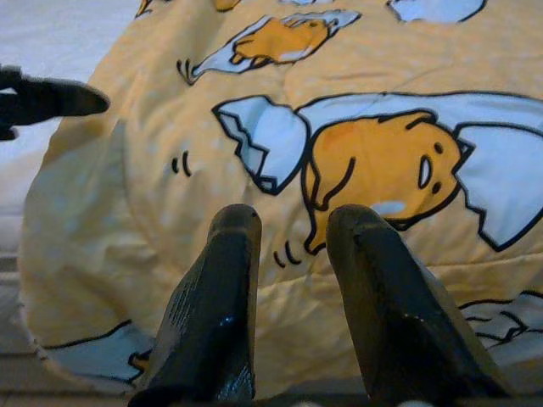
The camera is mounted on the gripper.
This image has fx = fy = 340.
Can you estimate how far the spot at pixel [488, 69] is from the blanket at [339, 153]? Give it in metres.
0.203 m.
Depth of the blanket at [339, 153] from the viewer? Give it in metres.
0.325 m.
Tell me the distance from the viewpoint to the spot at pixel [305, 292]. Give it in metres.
0.336 m.
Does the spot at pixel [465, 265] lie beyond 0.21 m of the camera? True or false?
True.
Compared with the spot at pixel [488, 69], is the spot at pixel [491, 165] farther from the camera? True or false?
False.
